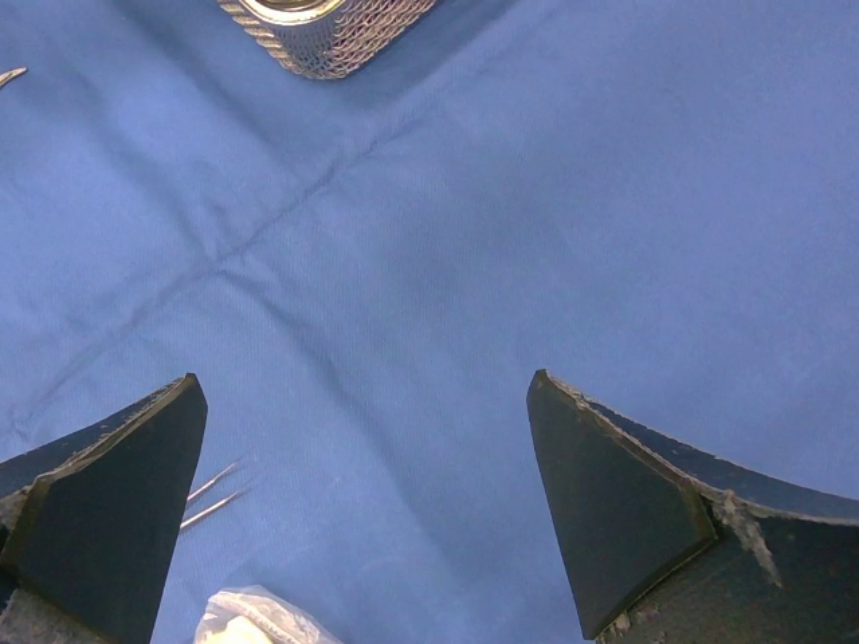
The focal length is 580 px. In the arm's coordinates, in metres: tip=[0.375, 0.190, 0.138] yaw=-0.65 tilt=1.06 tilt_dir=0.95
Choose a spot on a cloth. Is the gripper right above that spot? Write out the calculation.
Cloth: at (608, 193)
Where the gripper would land: (381, 404)
Offset right in the image ≈ 0.110 m
Offset up in the image ≈ 0.100 m
Image right, in the arm's axes = (cos(yaw), sin(yaw)) = (cos(-0.65), sin(-0.65)) = (0.796, -0.605)
Image up, in the arm's axes = (-sin(yaw), cos(yaw)) = (0.605, 0.796)
Move = offset right * image right + offset up * image up = 0.110 * (0.796, -0.605) + 0.100 * (0.605, 0.796) = (0.148, 0.013) m
New position = tip + move = (0.375, 0.190) + (0.148, 0.013) = (0.523, 0.203) m
Distance to move = sqrt(0.148^2 + 0.013^2) = 0.149 m
Lined up (within 0.02 m)? 0.149 >= 0.02, so no
